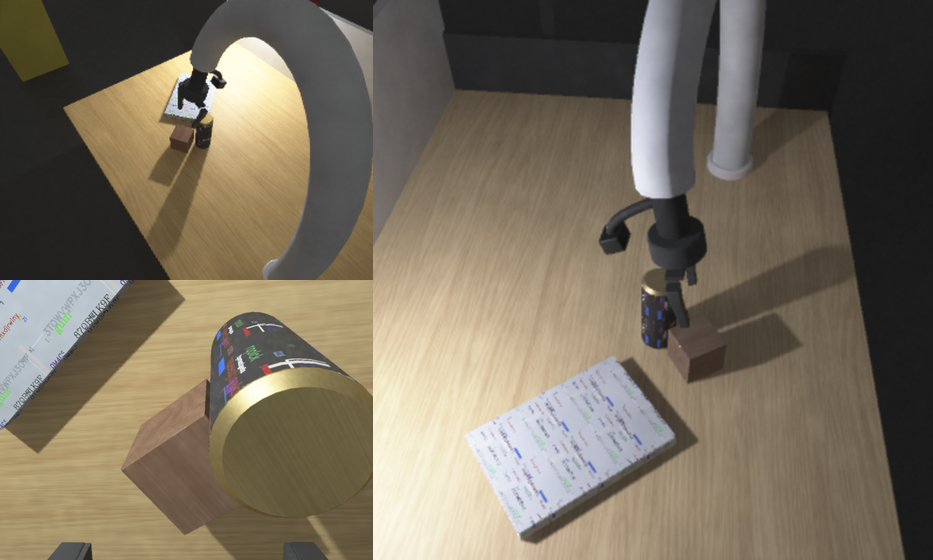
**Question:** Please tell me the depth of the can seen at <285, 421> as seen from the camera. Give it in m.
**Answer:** 0.091 m.

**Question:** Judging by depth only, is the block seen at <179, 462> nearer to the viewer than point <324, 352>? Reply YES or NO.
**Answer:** YES.

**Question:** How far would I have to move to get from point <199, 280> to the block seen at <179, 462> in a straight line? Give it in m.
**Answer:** 0.113 m.

